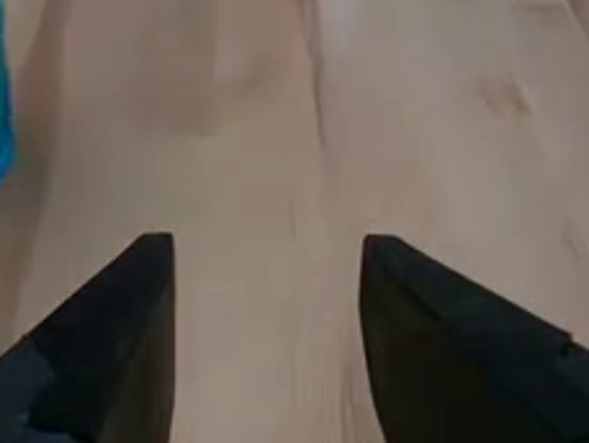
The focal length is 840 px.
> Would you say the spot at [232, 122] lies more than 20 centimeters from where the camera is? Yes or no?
Yes
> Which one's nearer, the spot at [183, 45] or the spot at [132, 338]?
spot at [132, 338]
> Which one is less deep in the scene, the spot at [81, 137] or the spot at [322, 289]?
spot at [322, 289]
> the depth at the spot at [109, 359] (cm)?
7.1
